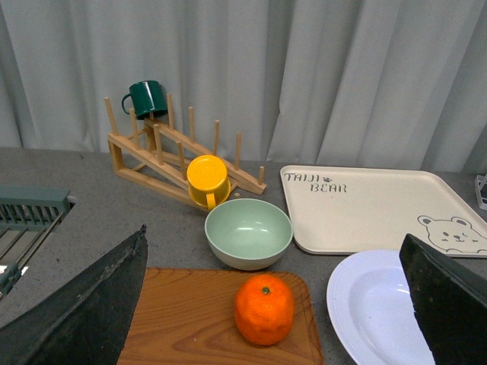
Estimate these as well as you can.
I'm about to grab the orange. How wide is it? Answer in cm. 6.8
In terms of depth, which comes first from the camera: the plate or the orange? orange
